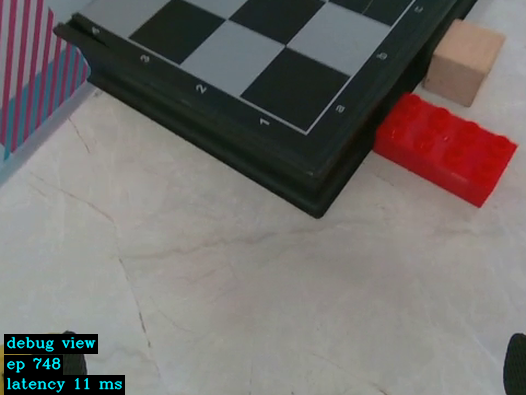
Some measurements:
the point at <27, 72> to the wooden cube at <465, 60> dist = 282 millimetres.
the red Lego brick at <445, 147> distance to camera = 210 millimetres.
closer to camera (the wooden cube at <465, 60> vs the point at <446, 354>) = The point at <446, 354>.
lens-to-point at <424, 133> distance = 212 millimetres.
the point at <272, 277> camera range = 209 millimetres.
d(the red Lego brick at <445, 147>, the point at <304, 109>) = 74 millimetres.
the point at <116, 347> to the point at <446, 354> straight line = 150 millimetres.
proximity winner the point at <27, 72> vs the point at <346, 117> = The point at <346, 117>.
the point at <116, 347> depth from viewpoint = 204 millimetres.
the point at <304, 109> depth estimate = 202 millimetres.
